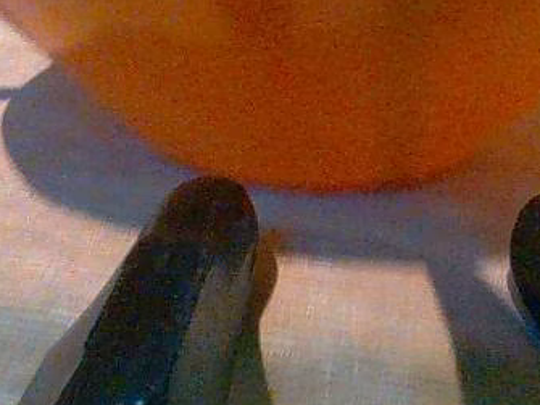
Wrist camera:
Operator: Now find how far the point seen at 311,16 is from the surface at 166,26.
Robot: 2.1 cm
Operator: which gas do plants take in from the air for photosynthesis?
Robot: carbon dioxide
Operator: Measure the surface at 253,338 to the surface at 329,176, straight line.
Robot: 3.8 cm
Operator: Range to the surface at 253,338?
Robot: 9.7 cm
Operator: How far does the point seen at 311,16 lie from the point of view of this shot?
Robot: 8.0 cm
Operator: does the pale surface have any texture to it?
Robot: yes, it has a faint woven look, like fabric.
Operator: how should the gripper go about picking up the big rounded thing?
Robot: open the jaws wide and close them gently around its sides so it doesn't slip or roll.
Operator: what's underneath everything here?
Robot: a pale, cloth-like surface
